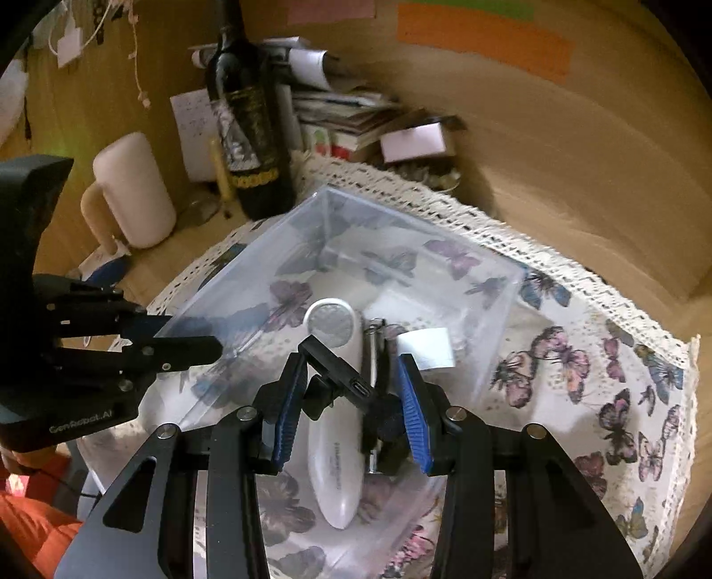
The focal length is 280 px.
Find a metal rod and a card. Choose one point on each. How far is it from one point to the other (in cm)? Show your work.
Metal rod: pixel (372, 356), depth ≈ 16.9 cm
Card: pixel (427, 348), depth ≈ 16.5 cm
Gap in the image plane ≈ 3.5 cm
Depth gap = 16.9 - 16.5 = 0.4 cm
Distance = sqrt(gap in the image plane^2 + depth gap^2) = sqrt(3.5^2 + 0.4^2) = 3.5 cm
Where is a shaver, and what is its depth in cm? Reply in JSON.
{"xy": [334, 446], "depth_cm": 13.5}
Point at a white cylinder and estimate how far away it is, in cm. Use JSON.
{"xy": [134, 192], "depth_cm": 23.8}
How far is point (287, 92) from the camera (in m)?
0.22
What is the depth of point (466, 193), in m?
0.33
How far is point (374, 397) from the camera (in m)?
0.11
